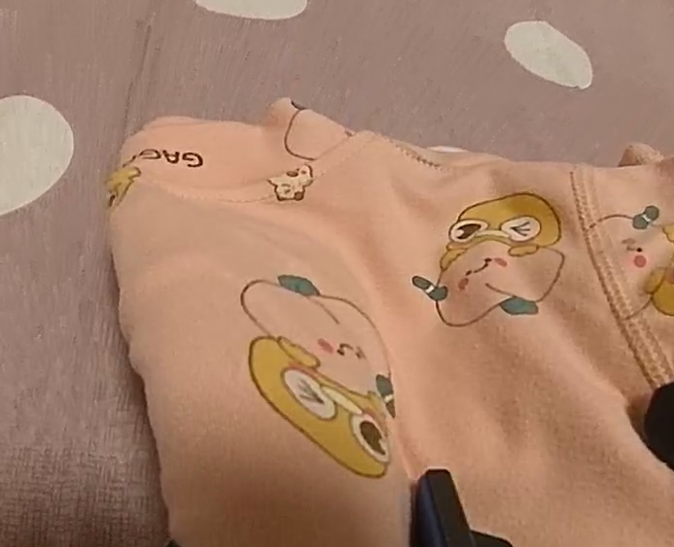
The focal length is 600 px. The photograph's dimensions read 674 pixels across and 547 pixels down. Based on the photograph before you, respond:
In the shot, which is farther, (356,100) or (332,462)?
(356,100)

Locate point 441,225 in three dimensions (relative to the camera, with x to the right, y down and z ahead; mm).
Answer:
(30, -14, 168)

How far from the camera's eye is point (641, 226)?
150 mm

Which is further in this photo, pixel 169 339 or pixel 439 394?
pixel 439 394

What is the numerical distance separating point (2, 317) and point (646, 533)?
175 mm

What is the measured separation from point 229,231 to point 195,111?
0.13 meters

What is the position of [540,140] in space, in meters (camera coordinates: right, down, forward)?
(0.105, -0.072, 0.295)

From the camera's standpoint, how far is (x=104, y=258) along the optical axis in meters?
0.18

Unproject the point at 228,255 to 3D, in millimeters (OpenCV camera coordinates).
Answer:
(-22, -4, 119)

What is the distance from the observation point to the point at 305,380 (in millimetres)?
101

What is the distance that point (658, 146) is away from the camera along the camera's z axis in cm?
34.2

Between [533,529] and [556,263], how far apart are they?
0.233 feet

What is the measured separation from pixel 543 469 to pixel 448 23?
12.48 inches

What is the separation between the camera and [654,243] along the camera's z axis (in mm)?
146

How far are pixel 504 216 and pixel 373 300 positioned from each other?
50 millimetres

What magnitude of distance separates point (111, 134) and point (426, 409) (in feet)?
0.53

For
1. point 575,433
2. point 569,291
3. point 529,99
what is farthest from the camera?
point 529,99

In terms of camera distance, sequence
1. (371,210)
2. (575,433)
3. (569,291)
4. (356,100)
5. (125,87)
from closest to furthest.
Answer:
(575,433) → (569,291) → (371,210) → (125,87) → (356,100)

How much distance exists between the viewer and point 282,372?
3.91 inches

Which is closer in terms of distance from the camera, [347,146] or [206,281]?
[206,281]

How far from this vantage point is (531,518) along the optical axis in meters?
0.11

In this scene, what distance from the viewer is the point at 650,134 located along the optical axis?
349 mm

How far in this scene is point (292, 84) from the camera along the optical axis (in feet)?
0.89
